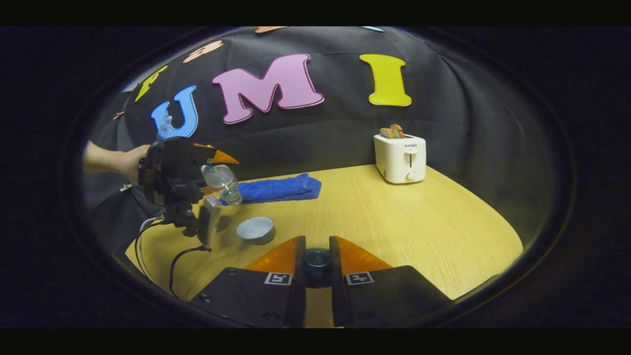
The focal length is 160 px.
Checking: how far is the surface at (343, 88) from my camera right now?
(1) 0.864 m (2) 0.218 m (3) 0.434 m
(3)
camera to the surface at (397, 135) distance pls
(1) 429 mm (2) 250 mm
(1)
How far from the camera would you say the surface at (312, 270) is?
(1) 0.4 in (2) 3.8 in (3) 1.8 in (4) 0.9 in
(2)
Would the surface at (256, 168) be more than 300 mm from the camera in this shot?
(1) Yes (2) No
(1)
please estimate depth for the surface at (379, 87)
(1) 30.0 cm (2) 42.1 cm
(2)
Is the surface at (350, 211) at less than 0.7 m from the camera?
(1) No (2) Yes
(2)
